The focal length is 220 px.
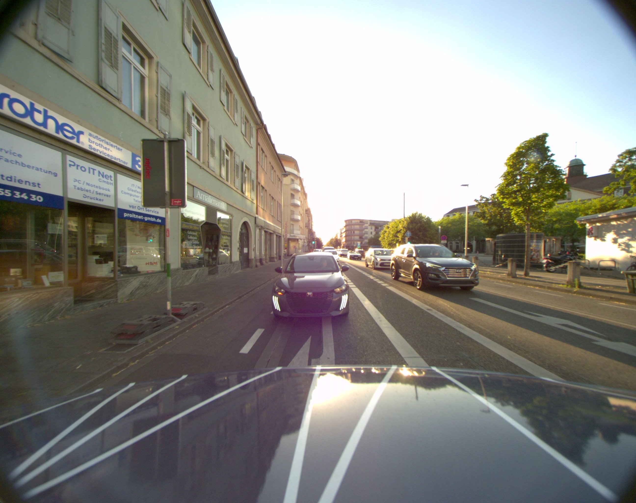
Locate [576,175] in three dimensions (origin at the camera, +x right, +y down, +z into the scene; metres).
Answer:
(90.28, -27.51, 78.57)

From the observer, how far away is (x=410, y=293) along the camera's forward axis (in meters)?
8.04

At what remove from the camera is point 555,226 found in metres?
57.2

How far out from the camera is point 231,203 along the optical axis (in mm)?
12392

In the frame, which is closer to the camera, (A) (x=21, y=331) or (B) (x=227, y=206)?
(A) (x=21, y=331)

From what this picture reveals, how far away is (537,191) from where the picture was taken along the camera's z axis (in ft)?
35.5

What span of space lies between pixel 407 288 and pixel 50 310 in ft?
32.0

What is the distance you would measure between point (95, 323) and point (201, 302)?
85.3 inches

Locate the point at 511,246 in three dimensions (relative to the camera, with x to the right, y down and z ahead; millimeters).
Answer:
(14945, -612, 17389)

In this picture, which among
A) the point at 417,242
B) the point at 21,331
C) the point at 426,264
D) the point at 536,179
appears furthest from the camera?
the point at 417,242

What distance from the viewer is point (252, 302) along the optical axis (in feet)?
22.4

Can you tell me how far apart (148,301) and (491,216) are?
26602mm

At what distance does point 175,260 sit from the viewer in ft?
25.5

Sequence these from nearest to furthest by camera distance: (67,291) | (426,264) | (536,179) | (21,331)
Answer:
1. (21,331)
2. (67,291)
3. (426,264)
4. (536,179)

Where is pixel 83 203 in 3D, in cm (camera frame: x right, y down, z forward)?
(-502, -107, 475)

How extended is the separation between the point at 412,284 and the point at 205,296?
7.15 meters

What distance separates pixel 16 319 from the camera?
12.1 feet

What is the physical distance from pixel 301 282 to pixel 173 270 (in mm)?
5322

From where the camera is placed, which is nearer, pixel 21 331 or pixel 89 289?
pixel 21 331

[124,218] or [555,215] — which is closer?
[124,218]

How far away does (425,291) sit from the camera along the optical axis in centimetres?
823

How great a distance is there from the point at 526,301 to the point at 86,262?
12807mm

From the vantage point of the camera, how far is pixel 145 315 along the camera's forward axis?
5.11 m
